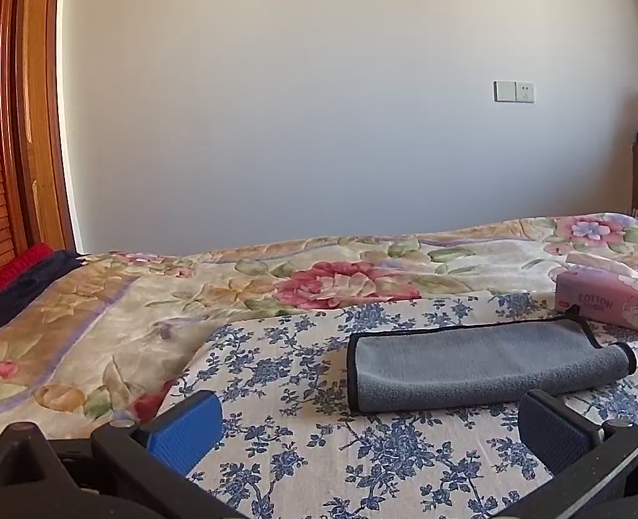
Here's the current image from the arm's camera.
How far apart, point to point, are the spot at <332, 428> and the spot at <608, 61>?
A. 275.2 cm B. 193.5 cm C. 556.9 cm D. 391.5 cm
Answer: B
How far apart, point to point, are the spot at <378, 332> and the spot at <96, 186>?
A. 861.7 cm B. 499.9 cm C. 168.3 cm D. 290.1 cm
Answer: C
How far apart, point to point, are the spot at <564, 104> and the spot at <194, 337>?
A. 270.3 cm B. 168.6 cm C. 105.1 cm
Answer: B
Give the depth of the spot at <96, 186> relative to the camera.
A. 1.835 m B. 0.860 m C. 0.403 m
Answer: A
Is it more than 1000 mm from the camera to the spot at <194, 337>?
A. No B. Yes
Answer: A
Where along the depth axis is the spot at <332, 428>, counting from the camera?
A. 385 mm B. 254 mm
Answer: A
